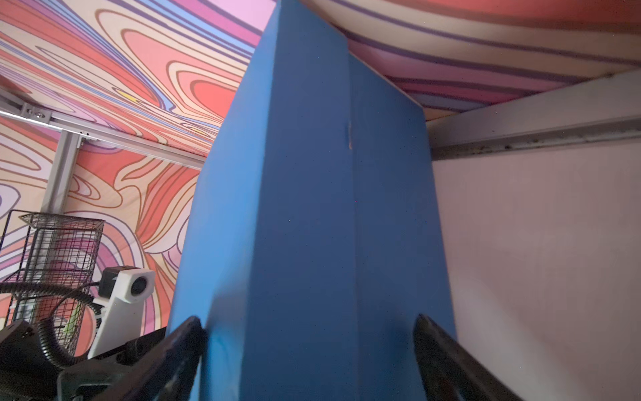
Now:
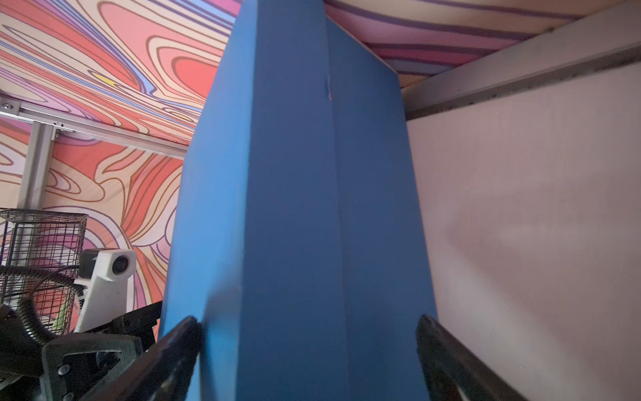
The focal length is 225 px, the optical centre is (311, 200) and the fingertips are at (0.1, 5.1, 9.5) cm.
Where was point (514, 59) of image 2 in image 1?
[562, 103]
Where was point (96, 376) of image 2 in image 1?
out of view
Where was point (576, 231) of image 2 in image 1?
out of view
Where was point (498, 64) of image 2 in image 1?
[542, 106]
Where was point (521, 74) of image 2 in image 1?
[570, 122]
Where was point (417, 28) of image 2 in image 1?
[447, 66]
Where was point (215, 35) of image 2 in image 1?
[234, 63]
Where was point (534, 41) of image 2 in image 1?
[588, 85]
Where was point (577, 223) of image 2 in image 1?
out of view
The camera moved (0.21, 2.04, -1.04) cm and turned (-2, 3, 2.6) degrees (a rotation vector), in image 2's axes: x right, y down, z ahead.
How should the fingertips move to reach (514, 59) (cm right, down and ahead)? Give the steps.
In image 1: (562, 103)
Lens distortion: small, but non-square pixels can throw off triangulation
Estimated depth ~ 12.6 cm
Right of the camera ~ 11.4 cm
Down from the camera ~ -7.3 cm
Offset = (right, down, depth) - fingertips = (11.4, -7.3, 12.6) - (0.1, 5.1, 9.5) = (11.3, -12.4, 3.1) cm
Between the fingers? no
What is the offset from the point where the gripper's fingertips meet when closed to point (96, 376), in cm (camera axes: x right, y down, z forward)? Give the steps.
In image 1: out of view, so can't triangulate
Estimated depth ~ 20.3 cm
Right of the camera ~ -19.5 cm
Down from the camera ~ 14.9 cm
Offset = (right, down, depth) - fingertips = (-19.5, 14.9, 20.3) - (0.1, 5.1, 9.5) = (-19.6, 9.8, 10.8) cm
Between the fingers? no
